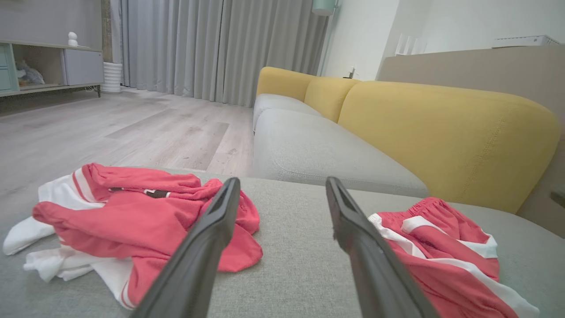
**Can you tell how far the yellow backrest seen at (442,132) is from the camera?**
75.1 centimeters or so.

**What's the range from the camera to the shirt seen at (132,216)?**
It's 20.4 centimeters away.

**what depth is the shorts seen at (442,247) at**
Maybe 23.2 centimeters.

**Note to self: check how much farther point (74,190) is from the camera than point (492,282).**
Close to 8.6 centimeters.

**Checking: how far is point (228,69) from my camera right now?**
The depth is 334.0 centimeters.

